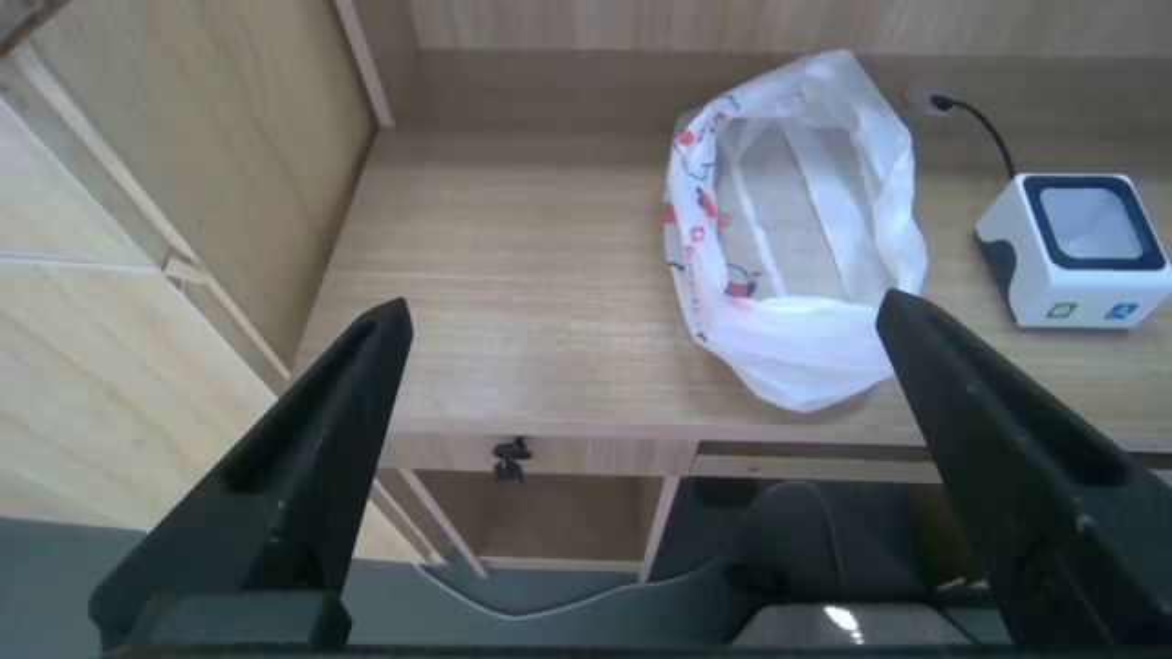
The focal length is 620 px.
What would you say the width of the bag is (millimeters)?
195 mm

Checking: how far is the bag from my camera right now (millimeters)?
526 mm

